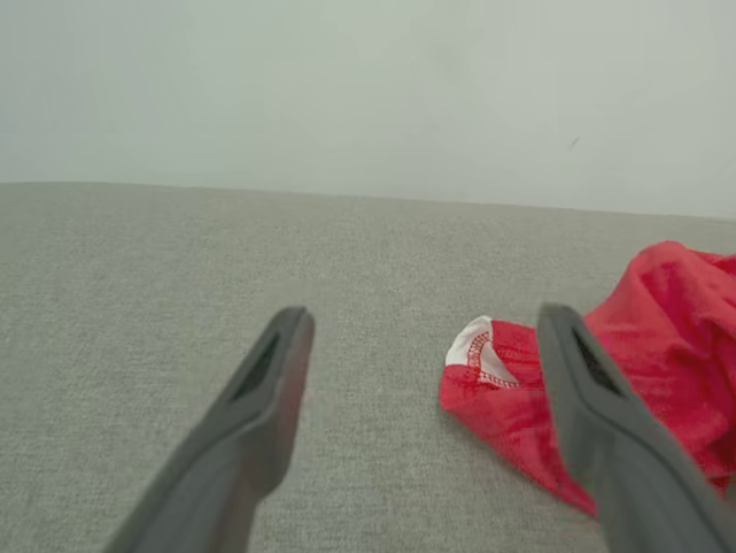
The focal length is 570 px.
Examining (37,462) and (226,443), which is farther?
(37,462)

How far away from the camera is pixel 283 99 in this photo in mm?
621

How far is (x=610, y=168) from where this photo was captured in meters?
0.671

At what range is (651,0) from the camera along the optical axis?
569 millimetres

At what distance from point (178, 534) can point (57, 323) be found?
26.2 centimetres

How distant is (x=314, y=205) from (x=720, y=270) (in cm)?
28.4

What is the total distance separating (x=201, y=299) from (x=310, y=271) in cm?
6.2

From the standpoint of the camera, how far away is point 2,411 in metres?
0.244

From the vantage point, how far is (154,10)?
57.2 centimetres

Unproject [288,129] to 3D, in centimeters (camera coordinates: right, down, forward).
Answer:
(-8.9, -16.6, 63.8)

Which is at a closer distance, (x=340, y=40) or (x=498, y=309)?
(x=498, y=309)

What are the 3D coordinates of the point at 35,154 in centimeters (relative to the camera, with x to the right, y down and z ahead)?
(-37.5, -13.8, 65.3)

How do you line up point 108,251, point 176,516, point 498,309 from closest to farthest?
point 176,516
point 498,309
point 108,251

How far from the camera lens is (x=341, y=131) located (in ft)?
2.101

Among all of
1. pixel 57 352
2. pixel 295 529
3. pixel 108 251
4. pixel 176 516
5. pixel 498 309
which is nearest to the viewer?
pixel 176 516

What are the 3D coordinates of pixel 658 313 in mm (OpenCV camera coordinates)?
(106, 13, 202)

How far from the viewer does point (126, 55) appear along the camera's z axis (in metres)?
0.596

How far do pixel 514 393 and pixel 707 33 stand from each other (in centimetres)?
57.9

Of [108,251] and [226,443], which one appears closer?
[226,443]

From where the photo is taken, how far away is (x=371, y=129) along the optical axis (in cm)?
63.9

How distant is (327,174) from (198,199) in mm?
256

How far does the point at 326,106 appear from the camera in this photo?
62.4cm

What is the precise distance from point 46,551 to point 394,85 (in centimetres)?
53.1
